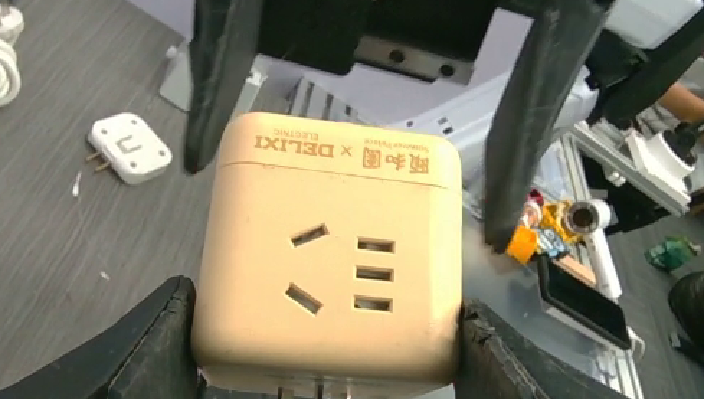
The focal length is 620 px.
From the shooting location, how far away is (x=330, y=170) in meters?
0.135

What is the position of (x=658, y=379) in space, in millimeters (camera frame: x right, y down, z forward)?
(1235, 726, 2471)

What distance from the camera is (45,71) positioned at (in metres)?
0.577

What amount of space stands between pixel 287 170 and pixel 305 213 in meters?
0.011

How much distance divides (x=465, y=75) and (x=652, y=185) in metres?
1.251

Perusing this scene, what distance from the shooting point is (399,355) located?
0.122m

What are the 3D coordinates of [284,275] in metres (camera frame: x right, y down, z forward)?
(-0.014, 0.015, 0.124)

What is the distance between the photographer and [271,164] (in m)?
0.133

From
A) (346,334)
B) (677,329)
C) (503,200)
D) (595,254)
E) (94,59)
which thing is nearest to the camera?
(346,334)

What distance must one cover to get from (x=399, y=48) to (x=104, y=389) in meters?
0.184

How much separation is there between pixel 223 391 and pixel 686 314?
9.665 ft

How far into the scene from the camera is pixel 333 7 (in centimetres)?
22.2

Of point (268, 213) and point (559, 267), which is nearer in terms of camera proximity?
point (268, 213)

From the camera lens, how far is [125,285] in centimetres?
48.7

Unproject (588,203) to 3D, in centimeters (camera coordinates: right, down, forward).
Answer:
(35.6, 0.7, 93.9)

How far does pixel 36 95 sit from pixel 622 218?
1.298 m

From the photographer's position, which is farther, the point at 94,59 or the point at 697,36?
the point at 94,59

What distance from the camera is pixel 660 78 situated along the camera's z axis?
50.6 centimetres

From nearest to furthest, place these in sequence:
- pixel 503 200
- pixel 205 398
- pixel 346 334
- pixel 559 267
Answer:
pixel 346 334 < pixel 503 200 < pixel 205 398 < pixel 559 267

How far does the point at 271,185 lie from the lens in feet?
0.432

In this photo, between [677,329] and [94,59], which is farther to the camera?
[677,329]

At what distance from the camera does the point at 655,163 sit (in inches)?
53.98

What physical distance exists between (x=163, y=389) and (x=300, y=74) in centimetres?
76.0
